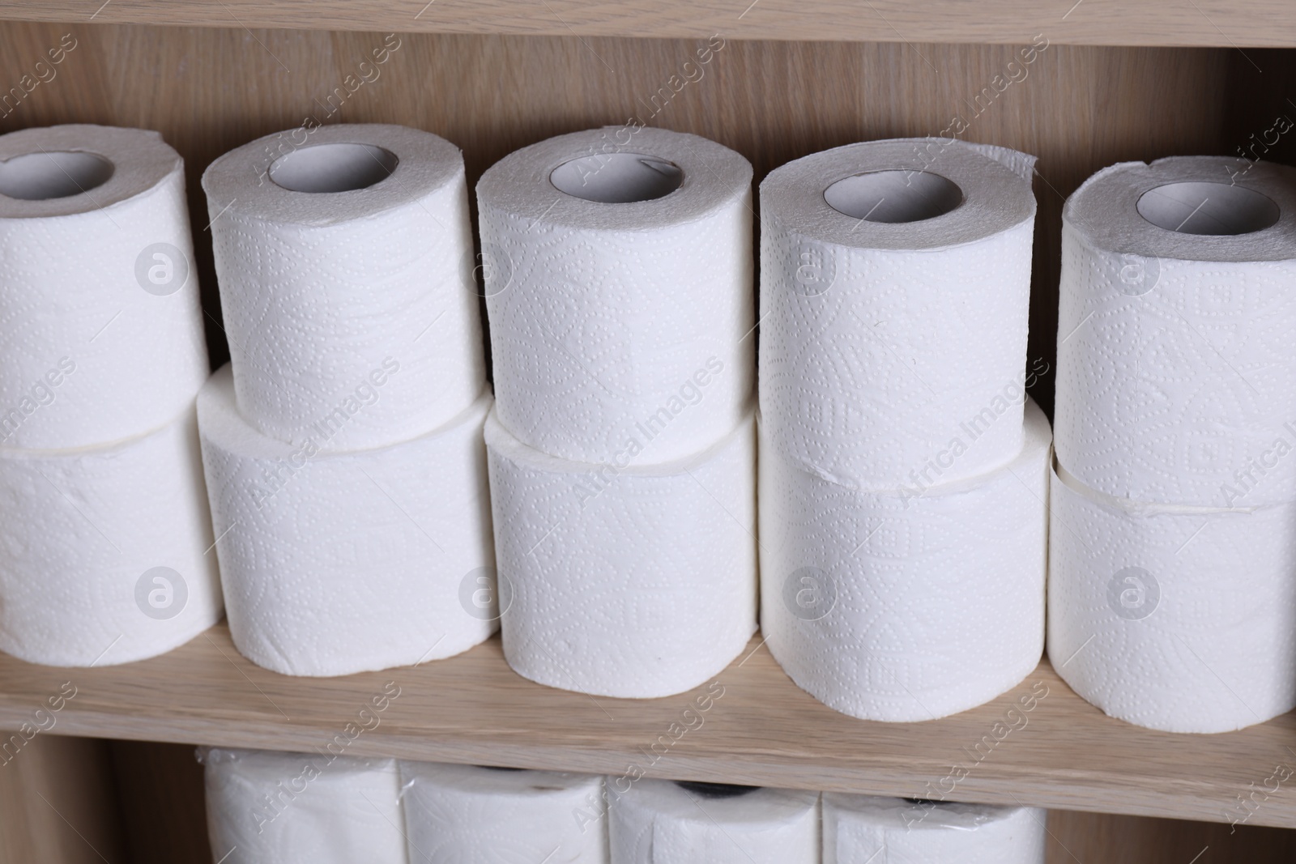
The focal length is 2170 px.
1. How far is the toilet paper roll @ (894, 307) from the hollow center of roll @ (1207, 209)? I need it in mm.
Roughly 134 mm.
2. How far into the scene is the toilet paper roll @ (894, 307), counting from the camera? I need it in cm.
Roughly 74.9 cm.
